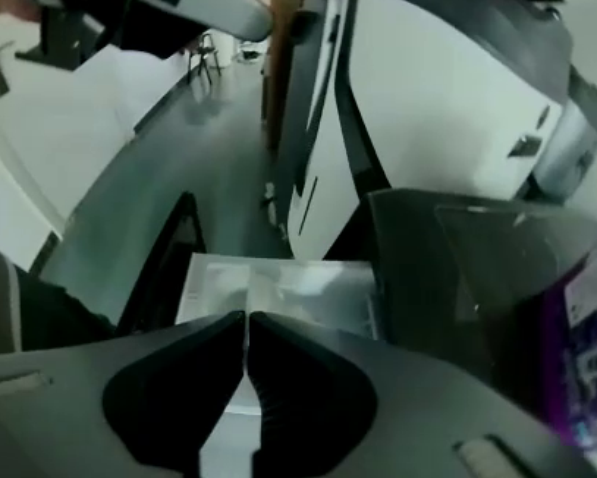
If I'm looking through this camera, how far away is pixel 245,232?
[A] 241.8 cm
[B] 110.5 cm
[B]
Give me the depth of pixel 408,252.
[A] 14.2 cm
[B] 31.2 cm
[A]
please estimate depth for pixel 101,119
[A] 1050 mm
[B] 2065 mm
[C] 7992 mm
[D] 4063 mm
[A]
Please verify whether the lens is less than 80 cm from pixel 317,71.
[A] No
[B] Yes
[B]
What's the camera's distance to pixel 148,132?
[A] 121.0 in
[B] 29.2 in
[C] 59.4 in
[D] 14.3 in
[C]
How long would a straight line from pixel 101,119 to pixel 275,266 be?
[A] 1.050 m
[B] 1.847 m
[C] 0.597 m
[B]
